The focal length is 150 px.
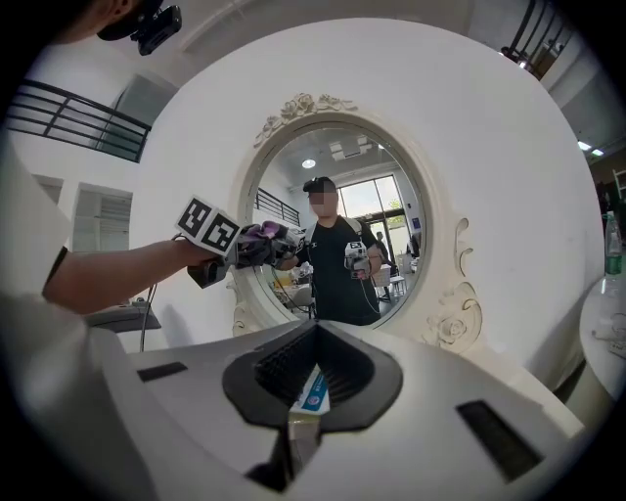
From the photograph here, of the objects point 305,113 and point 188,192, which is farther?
point 188,192

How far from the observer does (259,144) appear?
0.35m

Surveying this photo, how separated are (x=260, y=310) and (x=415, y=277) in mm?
371

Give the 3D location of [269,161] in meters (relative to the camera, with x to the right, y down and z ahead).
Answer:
(-0.138, -0.258, 0.390)

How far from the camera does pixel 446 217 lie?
9.04 inches

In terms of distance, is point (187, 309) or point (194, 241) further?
point (187, 309)

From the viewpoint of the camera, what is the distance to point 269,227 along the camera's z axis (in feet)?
1.14

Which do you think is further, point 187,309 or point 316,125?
point 187,309

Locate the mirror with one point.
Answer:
(342, 226)

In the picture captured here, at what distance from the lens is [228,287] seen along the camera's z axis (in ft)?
1.24

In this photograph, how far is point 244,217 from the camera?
1.274 feet

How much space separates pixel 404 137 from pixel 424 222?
0.630ft

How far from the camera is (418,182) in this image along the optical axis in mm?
261

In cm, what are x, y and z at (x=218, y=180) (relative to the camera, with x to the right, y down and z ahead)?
(-31.6, -22.2, 40.4)

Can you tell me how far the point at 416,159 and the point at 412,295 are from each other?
0.917 ft

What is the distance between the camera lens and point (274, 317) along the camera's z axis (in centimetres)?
33.6

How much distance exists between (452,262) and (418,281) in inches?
3.09

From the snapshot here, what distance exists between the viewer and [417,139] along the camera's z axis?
0.795ft
